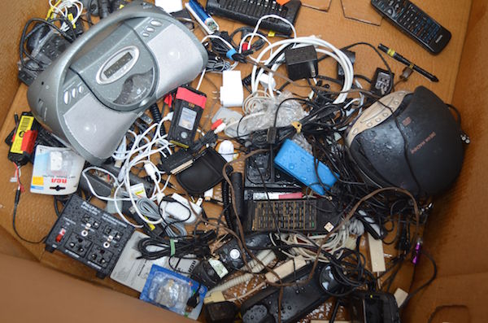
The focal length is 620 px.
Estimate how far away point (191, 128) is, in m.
1.204
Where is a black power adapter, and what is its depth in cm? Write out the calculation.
Position in the image: (302, 63)
Edges: (286, 64), (318, 61)
Span in pixels = sqrt((318 - 286)^2 + (64 - 61)^2) = 32 px
Physical span ≈ 6.3 cm
Depth = focal length * physical span / span in pixels = 620 * 6.3 / 32 = 122.1 cm
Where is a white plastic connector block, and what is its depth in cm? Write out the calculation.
Position in the image: (181, 209)
Edges: (163, 202), (198, 215)
Span in pixels = sqrt((198 - 163)^2 + (215 - 202)^2) = 37 px
Physical span ≈ 7.3 cm
Depth = focal length * physical span / span in pixels = 620 * 7.3 / 37 = 122.3 cm
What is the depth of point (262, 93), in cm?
123.9
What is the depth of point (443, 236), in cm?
112.7
